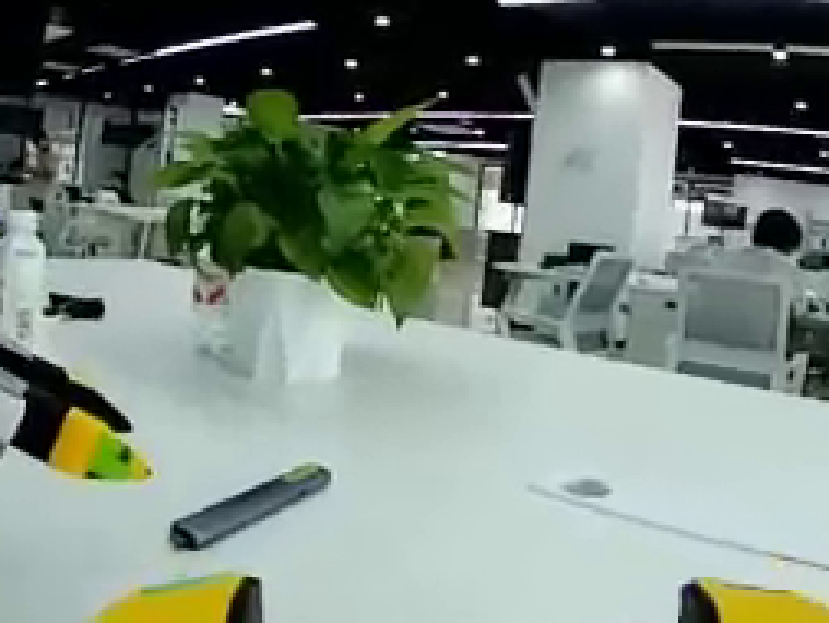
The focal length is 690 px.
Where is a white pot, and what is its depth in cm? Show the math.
Location: (283, 326)
Endpoints: (225, 320), (345, 338)
Size in pixels = √((345 - 225)² + (338 - 320)²) = 121 px
Real size ≈ 14.4 cm
Distance from the camera = focal length · real size / size in pixels = 690 · 14.4 / 121 = 82.1 cm
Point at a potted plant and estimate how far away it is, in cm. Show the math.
Location: (319, 221)
Endpoints: (259, 94), (359, 308)
Size in pixels = √((359 - 259)² + (308 - 94)²) = 236 px
Real size ≈ 25.3 cm
Distance from the camera = focal length · real size / size in pixels = 690 · 25.3 / 236 = 74.0 cm
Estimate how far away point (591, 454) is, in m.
0.629
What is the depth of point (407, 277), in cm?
77.6
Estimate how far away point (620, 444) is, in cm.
67.5
